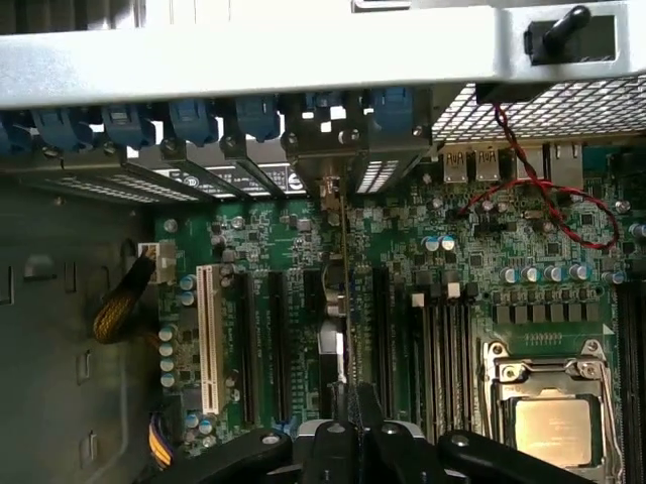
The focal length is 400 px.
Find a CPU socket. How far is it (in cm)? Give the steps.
Location: (550, 412)
Edges: (486, 412), (613, 411)
Apparent size = sqrt((613 - 486)^2 + (412 - 411)^2) = 127 px
Real size ≈ 7.3 cm
Distance from the camera = focal length * real size / apparent size = 400 * 7.3 / 127 = 23.0 cm
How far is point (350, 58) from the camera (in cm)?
8.8
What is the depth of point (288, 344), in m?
0.240
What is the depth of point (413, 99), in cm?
12.6
